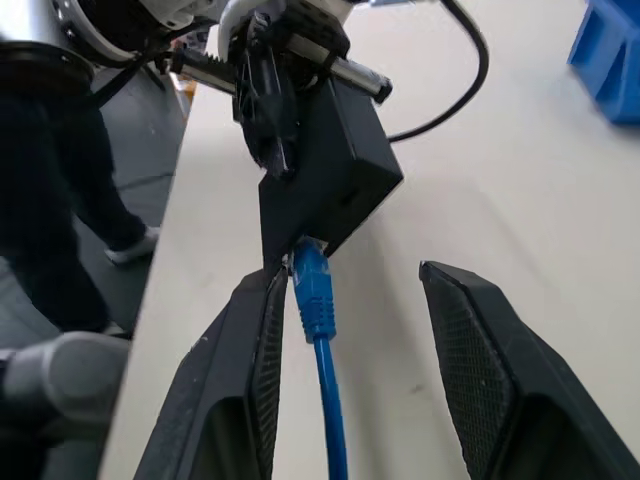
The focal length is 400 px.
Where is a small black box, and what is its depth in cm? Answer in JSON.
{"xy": [350, 170], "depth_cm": 11.5}
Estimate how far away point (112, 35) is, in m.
0.237
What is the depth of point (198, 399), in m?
0.058
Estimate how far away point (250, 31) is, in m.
0.155
